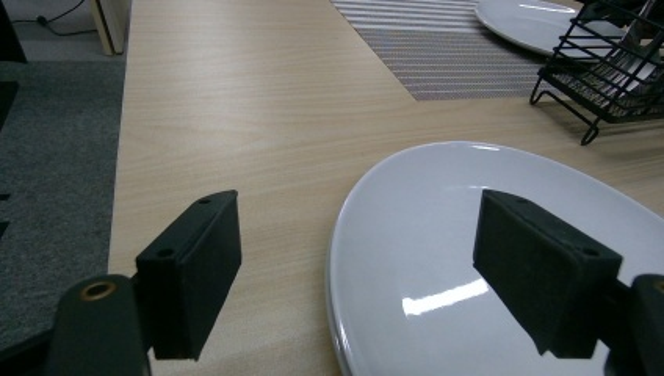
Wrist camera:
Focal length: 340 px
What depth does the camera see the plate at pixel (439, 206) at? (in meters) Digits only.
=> 0.197
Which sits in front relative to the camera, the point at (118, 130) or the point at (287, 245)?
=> point at (287, 245)
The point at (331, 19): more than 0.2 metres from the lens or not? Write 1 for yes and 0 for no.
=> 1
